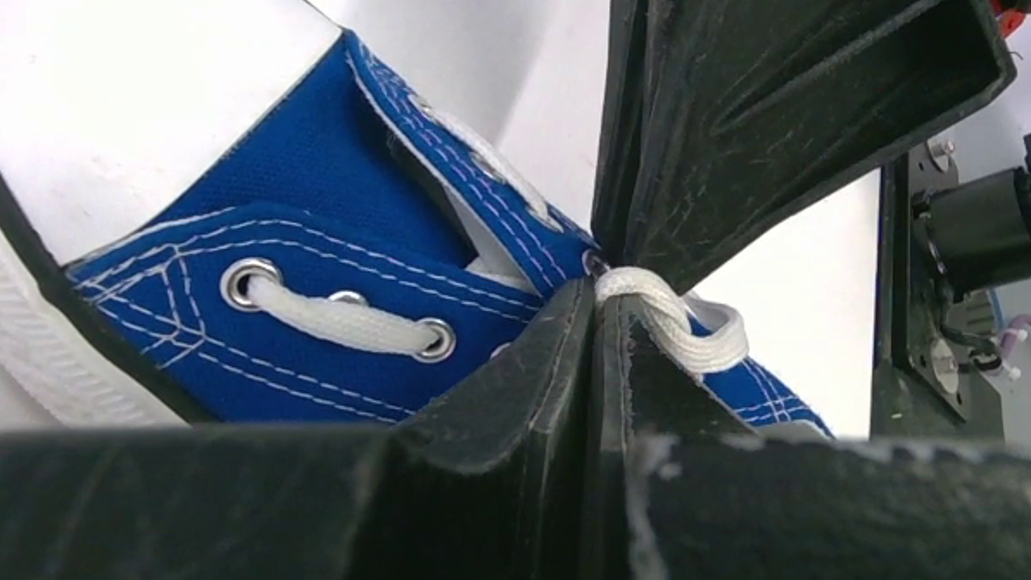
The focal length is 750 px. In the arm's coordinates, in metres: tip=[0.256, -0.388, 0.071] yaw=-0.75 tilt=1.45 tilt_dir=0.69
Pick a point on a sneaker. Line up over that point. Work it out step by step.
Sneaker: at (235, 244)
Going straight down, the gripper lands at: (440, 360)
Gap right in the image ≈ -0.063 m
Gap up in the image ≈ -0.003 m
Image right, in the arm's axes = (cos(yaw), sin(yaw)) = (cos(-0.75), sin(-0.75)) = (0.732, -0.682)
Image up, in the arm's axes = (-sin(yaw), cos(yaw)) = (0.682, 0.732)
Move = gap right × image right + gap up × image up = -0.063 × (0.732, -0.682) + (-0.003) × (0.682, 0.732) = (-0.048, 0.041) m
Goal = tip + move = (0.256, -0.388) + (-0.048, 0.041) = (0.208, -0.347) m
Length of the move = √((-0.048)² + 0.041²) = 0.063 m
Lined up to begin with (within 0.02 m)? 0.063 ≥ 0.02, so no
